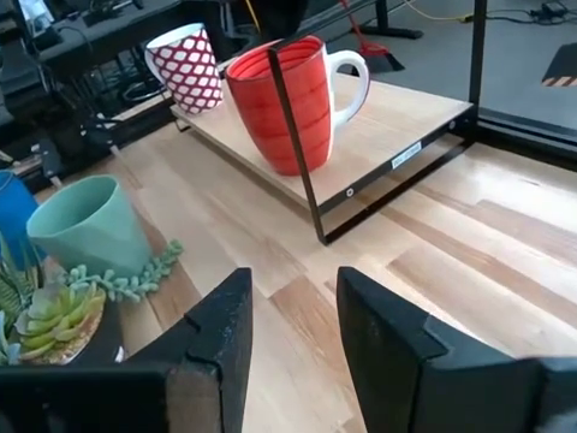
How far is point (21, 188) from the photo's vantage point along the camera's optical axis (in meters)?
0.424

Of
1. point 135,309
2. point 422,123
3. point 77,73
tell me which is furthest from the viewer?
point 77,73

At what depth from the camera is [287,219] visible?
0.401 m

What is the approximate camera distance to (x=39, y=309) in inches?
10.39

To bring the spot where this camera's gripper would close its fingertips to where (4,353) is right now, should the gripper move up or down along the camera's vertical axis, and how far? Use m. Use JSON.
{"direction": "down", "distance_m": 0.071}

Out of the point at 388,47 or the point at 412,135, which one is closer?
the point at 412,135

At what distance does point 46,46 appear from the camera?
842mm

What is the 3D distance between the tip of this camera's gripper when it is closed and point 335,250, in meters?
0.244

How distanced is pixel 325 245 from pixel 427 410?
11.65 inches

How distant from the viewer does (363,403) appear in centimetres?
8.7

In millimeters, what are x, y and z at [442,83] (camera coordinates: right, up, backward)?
(938, 812, -2445)

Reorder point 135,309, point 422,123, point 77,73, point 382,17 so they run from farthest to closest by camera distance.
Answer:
point 382,17 > point 77,73 > point 422,123 > point 135,309

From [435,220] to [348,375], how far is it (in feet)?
0.526

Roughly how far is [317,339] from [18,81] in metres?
0.555

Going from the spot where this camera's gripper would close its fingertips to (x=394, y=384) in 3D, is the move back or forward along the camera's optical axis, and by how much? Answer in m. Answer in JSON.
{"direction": "back", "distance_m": 0.038}

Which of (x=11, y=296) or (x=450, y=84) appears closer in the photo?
(x=11, y=296)

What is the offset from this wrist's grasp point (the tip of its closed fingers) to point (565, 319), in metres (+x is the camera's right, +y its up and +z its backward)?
(0.171, -0.046, -0.146)

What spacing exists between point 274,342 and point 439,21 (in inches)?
143.51

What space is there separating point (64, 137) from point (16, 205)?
232mm

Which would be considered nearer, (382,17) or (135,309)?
(135,309)

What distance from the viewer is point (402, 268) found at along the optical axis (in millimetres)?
317

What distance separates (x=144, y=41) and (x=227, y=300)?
99.0 cm

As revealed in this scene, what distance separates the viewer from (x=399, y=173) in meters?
0.408

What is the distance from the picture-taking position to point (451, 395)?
0.182ft

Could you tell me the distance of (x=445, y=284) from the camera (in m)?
0.297

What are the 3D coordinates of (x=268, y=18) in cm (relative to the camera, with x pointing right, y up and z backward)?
(-14.7, 142.9, -280.5)

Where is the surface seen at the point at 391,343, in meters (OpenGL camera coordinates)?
(0.019, -0.023, -0.072)
